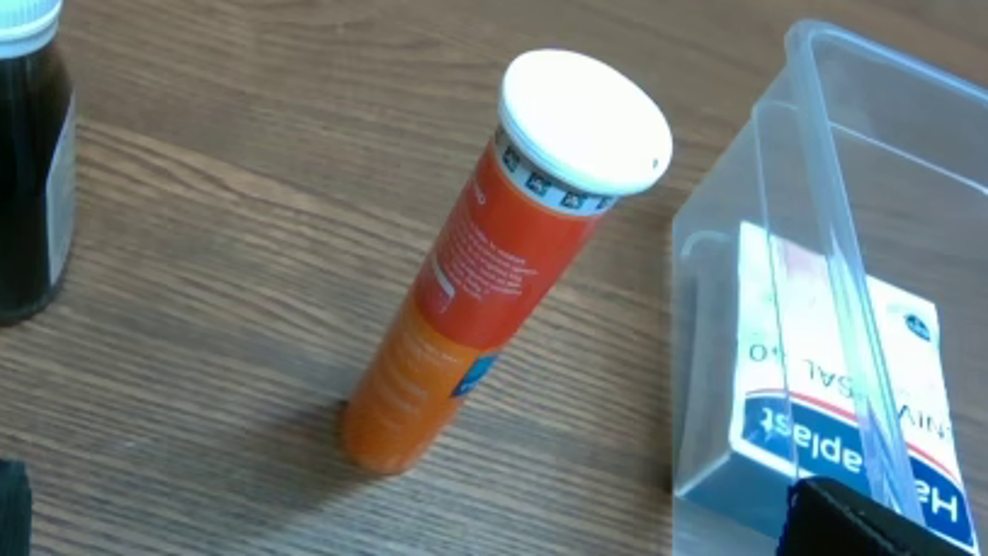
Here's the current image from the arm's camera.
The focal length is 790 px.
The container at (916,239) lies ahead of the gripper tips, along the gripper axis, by 23.4 cm.
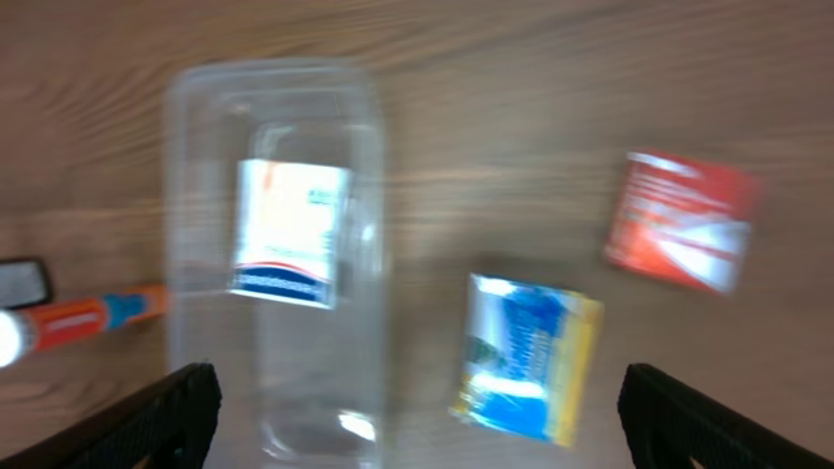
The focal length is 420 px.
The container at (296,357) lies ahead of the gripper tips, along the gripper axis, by 21.8 cm.
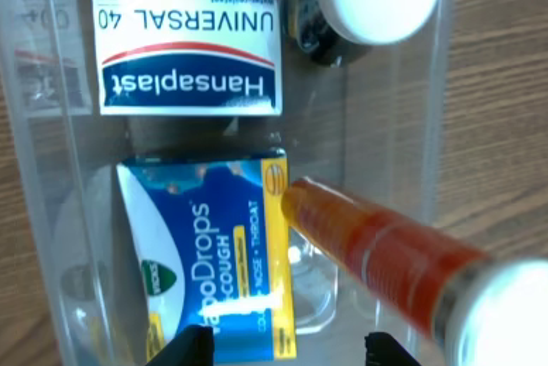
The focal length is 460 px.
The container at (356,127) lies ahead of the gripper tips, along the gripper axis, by 16.8 cm.
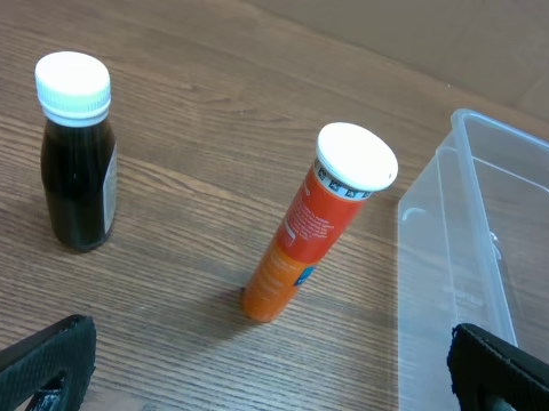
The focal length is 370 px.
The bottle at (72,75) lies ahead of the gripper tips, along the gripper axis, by 9.6 cm.
